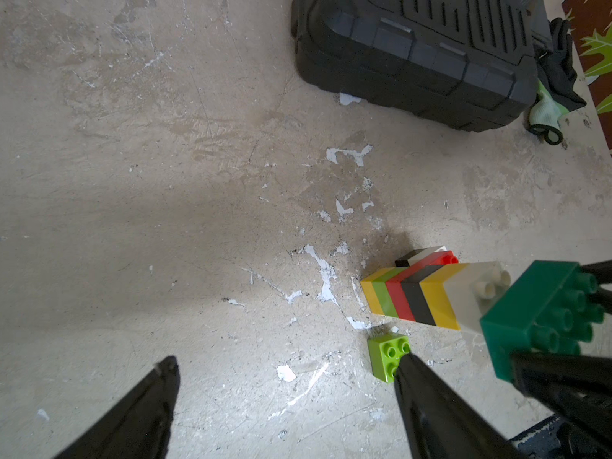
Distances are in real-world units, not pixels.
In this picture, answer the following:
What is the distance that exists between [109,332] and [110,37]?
22.8 centimetres

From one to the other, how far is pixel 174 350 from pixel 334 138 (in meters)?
0.24

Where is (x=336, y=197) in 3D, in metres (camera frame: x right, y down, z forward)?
(0.030, -0.031, 0.267)

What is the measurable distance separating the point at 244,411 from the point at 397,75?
0.31 metres

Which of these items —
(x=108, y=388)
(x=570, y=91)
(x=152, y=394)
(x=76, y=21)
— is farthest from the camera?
(x=570, y=91)

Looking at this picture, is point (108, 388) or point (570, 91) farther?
point (570, 91)

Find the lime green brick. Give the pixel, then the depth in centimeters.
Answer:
(385, 354), 23.4 centimeters

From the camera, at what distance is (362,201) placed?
278 millimetres

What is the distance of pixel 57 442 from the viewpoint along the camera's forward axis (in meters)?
0.16

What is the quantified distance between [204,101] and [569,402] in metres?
0.29

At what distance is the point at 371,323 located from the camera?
0.847 ft

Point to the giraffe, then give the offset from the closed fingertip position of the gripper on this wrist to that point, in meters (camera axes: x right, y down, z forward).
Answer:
[418,297], offset (0.086, -0.003, 0.097)

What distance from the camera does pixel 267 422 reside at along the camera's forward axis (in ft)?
0.69

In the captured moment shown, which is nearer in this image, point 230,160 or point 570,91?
point 230,160

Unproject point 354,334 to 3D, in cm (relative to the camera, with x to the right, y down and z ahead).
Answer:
(4.5, 9.3, 24.9)

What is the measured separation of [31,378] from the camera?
16.0 cm

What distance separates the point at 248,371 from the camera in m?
0.21

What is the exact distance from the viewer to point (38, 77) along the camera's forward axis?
18.7 centimetres

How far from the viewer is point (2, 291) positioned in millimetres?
161
